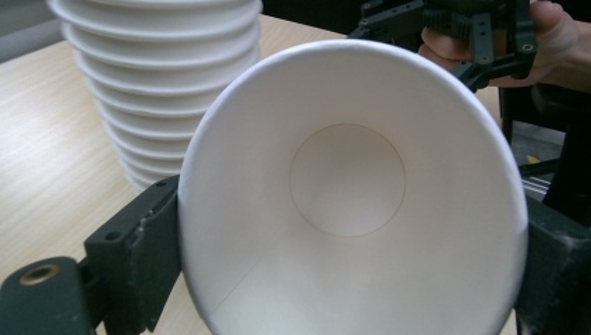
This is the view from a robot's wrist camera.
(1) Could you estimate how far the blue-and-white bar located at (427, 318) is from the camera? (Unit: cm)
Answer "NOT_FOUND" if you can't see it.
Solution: NOT_FOUND
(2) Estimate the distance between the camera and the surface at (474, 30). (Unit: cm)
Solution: Approx. 18.8 cm.
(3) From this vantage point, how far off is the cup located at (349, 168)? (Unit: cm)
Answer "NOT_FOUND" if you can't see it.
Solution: Approx. 10.1 cm.
